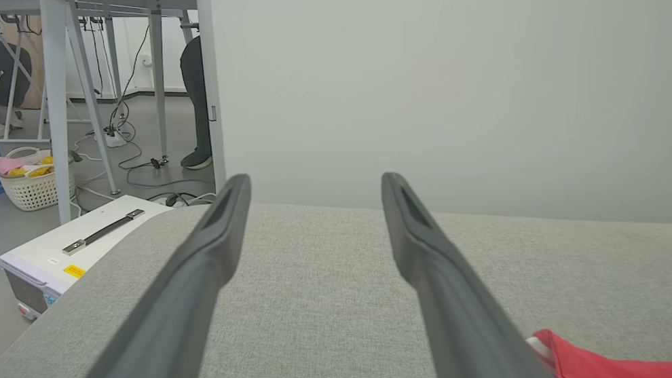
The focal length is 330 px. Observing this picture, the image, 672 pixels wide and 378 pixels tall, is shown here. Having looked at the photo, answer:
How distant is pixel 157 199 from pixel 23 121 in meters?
1.659

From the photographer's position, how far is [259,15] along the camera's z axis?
515 millimetres

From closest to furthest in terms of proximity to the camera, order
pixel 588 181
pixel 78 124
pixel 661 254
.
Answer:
1. pixel 661 254
2. pixel 588 181
3. pixel 78 124

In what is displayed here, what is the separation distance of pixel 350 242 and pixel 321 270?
63 millimetres

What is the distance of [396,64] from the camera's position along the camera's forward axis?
1.811ft

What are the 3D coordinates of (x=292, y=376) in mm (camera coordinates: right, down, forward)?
(-33, 142, 258)

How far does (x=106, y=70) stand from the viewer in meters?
2.177

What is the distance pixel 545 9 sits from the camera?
0.519m

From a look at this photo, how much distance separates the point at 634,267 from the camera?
0.387m

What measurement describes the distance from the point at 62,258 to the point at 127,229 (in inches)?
5.51

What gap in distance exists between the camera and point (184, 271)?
0.237ft

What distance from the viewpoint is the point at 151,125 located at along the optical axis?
80.68 inches

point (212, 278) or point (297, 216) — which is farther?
point (297, 216)

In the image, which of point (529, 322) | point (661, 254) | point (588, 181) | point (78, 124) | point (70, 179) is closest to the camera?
point (529, 322)

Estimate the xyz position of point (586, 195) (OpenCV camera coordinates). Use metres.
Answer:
(0.469, 0.012, 0.662)

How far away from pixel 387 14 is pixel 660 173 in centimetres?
59.4

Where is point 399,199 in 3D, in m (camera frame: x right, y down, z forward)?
(0.018, 0.003, 0.099)

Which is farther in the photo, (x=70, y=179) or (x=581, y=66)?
(x=70, y=179)

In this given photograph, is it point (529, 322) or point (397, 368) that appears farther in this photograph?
point (529, 322)

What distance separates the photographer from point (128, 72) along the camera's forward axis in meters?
2.376

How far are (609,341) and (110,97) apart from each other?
2863 millimetres

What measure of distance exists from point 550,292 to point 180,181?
1.359m

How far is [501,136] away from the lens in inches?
23.98
